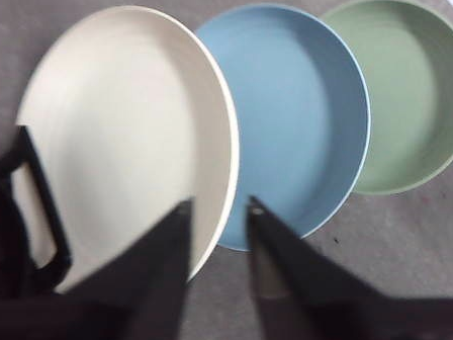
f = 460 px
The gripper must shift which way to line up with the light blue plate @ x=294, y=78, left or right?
right
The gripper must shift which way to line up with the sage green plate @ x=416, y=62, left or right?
right
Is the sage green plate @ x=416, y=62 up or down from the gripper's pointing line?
down
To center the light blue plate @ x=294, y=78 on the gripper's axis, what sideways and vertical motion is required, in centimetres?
right: 6 cm, down: 3 cm
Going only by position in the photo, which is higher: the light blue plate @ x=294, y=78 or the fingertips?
the light blue plate @ x=294, y=78
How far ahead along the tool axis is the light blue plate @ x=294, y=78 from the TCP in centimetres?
approx. 27 cm
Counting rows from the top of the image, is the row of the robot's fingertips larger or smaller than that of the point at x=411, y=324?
smaller
